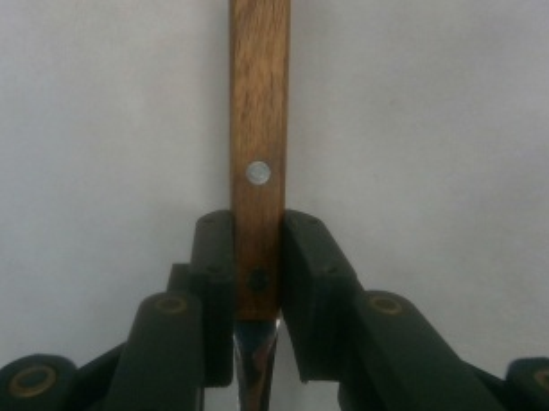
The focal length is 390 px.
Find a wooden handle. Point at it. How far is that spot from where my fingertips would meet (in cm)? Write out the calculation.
Where the fingertips would meet: pixel (252, 238), depth ≈ 11.2 cm
Wooden handle: pixel (259, 115), depth ≈ 8.2 cm
Ahead = object depth − fingertip depth = 8.2 − 11.2 = -3.0 cm
Right of the fingertips ≈ -0.1 cm
Down from the fingertips ≈ -2.8 cm
Distance = √(ahead² + right² + down²) = √((-3.0)² + (-0.1)² + (-2.8)²) = 4.1 cm
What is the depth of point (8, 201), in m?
0.125
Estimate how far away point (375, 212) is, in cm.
12.0
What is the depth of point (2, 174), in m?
0.125
